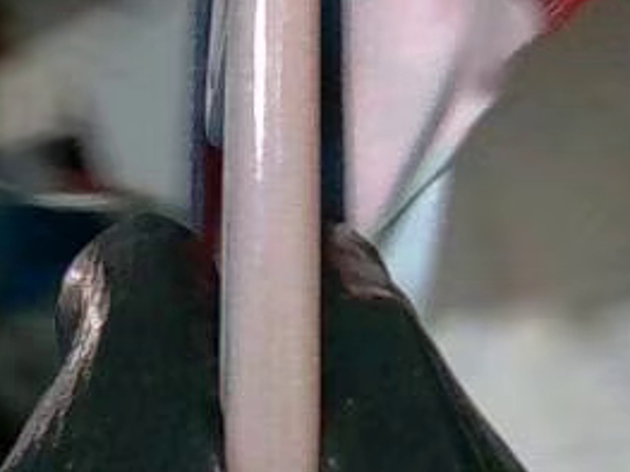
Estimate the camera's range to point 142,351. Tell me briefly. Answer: Around 65 mm.
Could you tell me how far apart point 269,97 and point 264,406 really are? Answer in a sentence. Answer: I get 20 mm.
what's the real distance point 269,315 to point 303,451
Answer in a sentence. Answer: I get 9 mm.
